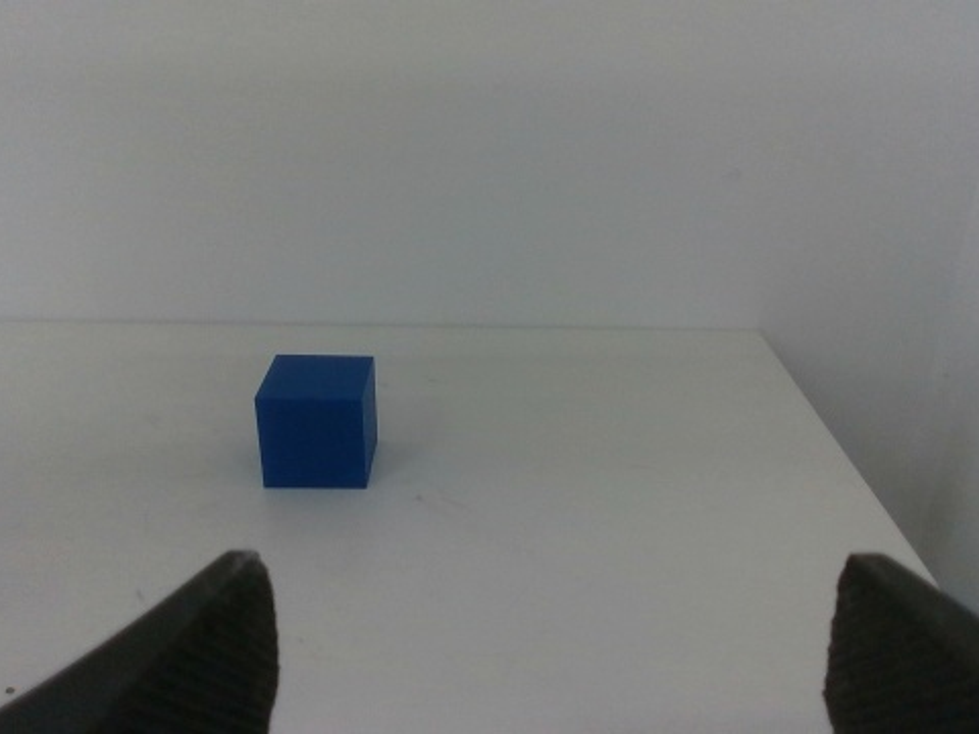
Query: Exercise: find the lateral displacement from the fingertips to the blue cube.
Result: 0.102 m left
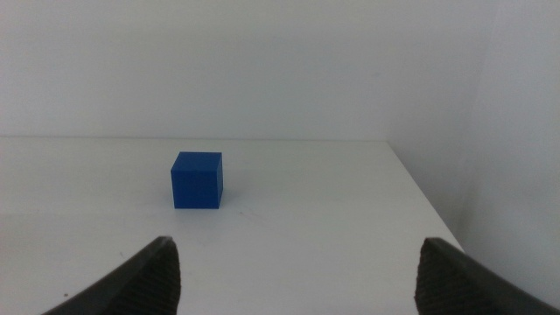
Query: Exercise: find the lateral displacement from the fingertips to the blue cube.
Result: 0.101 m left
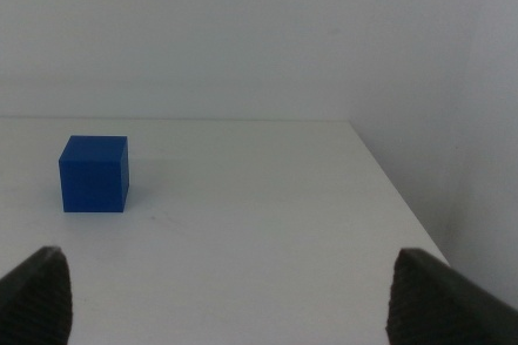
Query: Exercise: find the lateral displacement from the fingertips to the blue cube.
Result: 0.101 m left
